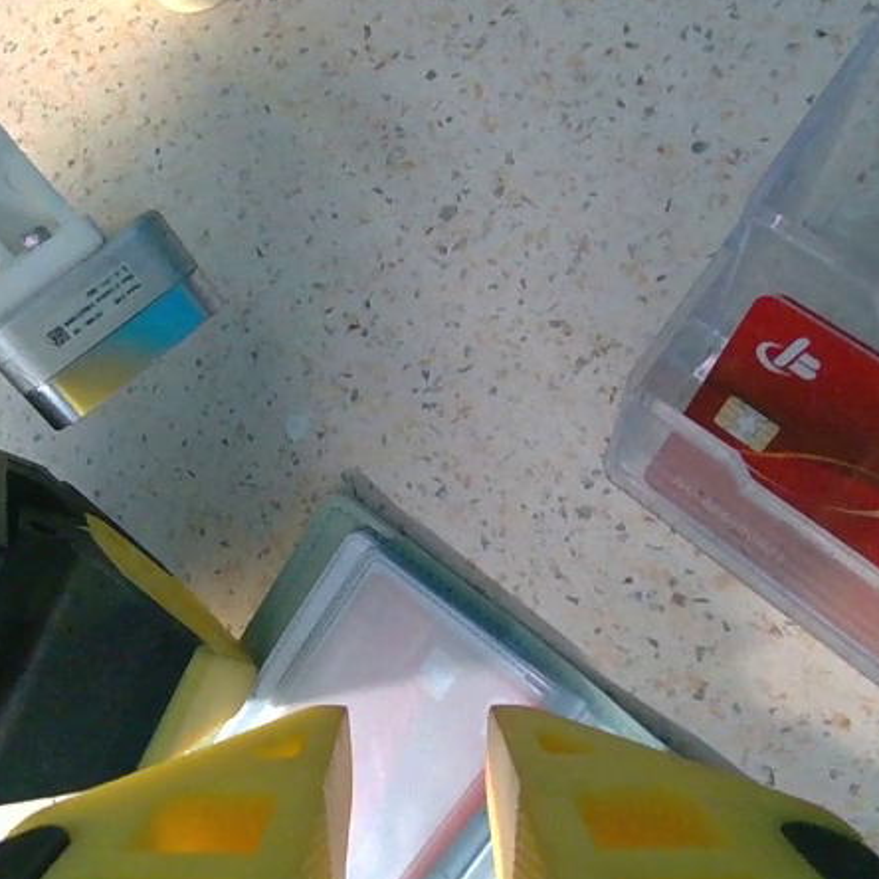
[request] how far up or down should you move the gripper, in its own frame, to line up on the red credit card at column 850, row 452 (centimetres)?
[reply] up 1.3 cm
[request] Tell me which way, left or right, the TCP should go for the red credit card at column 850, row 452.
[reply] right
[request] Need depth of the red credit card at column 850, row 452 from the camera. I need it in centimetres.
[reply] 13.5 cm
